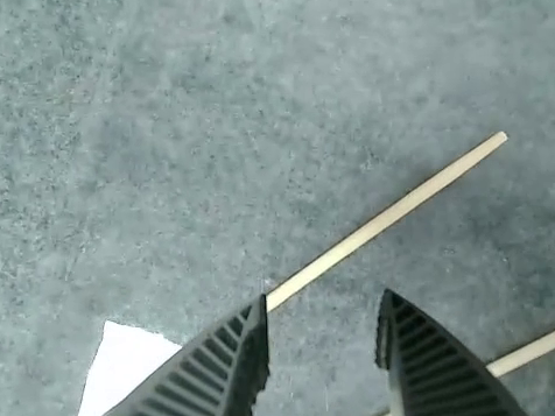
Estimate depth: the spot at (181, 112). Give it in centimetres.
21.1 cm
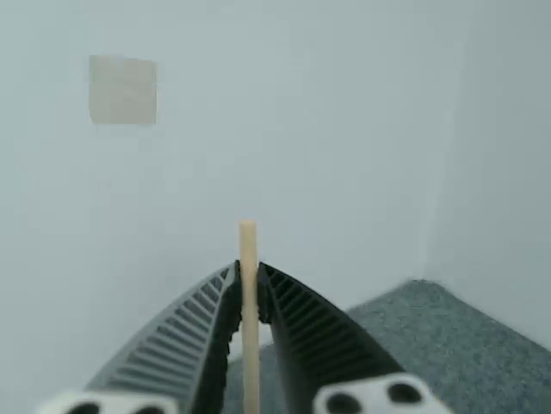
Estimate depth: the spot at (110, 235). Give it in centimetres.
37.3 cm
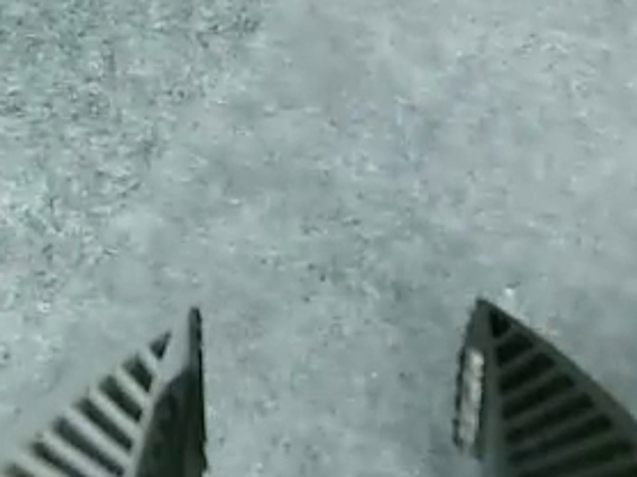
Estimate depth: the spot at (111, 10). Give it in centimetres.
21.9 cm
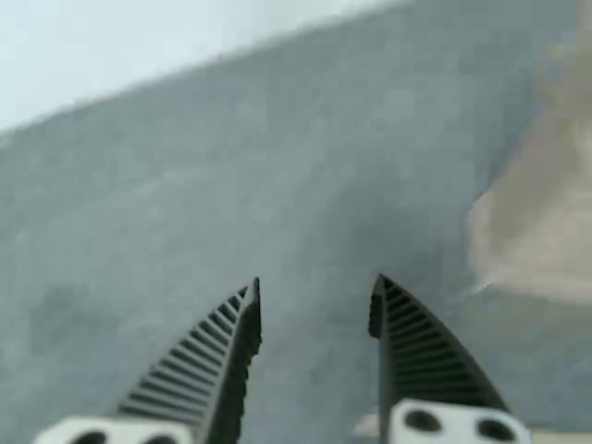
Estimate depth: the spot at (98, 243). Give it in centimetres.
34.0 cm
